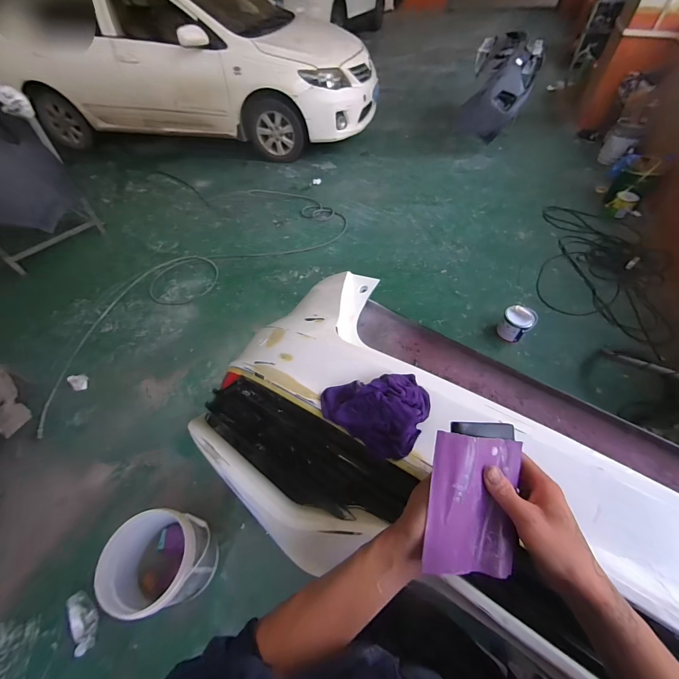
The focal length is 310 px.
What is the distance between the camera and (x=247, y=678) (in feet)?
0.777

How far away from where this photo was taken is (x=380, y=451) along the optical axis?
0.491 metres

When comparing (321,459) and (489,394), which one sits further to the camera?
(489,394)

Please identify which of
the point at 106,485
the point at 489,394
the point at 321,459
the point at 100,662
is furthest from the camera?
the point at 106,485

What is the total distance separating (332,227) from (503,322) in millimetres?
1532

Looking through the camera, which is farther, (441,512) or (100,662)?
(100,662)

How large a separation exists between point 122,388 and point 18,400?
1.350 ft

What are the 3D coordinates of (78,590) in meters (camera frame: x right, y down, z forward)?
(-1.060, 1.018, 1.259)

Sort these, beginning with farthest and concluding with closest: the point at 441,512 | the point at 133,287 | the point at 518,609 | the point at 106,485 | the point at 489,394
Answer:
1. the point at 133,287
2. the point at 106,485
3. the point at 489,394
4. the point at 518,609
5. the point at 441,512

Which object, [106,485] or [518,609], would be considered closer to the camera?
[518,609]

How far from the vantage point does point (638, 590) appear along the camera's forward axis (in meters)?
0.364

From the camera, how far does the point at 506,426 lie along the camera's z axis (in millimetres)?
365

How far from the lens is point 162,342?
76.02 inches

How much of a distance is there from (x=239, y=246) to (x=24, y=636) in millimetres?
2314

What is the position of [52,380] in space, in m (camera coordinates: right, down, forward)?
(-1.658, 0.238, 1.794)

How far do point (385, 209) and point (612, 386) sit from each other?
6.541 feet

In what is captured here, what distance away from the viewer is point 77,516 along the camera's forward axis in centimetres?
140.0

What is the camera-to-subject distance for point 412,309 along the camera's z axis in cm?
201.8

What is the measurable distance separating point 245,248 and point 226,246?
0.514ft

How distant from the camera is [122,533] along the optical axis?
106.6 centimetres

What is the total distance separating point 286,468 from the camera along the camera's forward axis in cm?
52.6

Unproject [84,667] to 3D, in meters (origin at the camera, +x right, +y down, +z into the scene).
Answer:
(-0.914, 1.175, 1.113)

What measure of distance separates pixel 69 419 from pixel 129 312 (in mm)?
756
